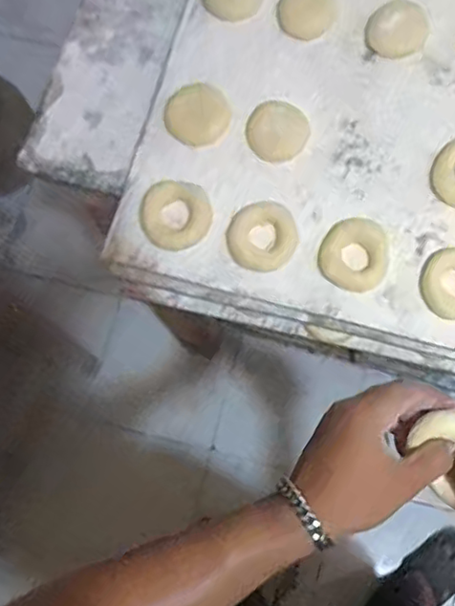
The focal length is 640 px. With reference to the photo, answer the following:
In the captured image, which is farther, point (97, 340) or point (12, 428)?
point (97, 340)

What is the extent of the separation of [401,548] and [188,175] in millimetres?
1018

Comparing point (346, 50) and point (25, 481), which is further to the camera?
point (25, 481)

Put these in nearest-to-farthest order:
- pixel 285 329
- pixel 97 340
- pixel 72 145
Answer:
pixel 285 329, pixel 72 145, pixel 97 340

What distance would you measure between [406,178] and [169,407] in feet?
3.011

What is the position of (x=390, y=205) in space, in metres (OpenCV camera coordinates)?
(0.170, -0.098, 0.667)

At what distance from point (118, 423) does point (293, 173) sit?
35.83 inches

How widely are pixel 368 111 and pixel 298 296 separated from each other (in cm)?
21.7

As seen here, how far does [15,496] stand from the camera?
1.367 metres

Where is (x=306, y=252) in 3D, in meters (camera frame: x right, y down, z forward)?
(0.081, -0.048, 0.654)

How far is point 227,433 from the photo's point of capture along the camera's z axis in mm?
1460

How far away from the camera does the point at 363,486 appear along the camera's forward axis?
1.330 feet

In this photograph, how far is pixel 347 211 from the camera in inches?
26.28

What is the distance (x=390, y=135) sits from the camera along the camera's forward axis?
27.28 inches

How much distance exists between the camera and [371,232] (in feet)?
2.120

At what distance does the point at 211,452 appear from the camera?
145.6cm

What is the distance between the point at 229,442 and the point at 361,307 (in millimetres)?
893

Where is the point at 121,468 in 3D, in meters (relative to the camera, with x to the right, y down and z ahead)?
(-0.238, 0.379, 1.431)

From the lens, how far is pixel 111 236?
68.0 cm

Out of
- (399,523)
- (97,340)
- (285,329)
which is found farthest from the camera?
(97,340)

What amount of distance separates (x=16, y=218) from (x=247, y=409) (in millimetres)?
750

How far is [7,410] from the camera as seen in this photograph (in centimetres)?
135.4

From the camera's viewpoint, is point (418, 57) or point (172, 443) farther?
point (172, 443)
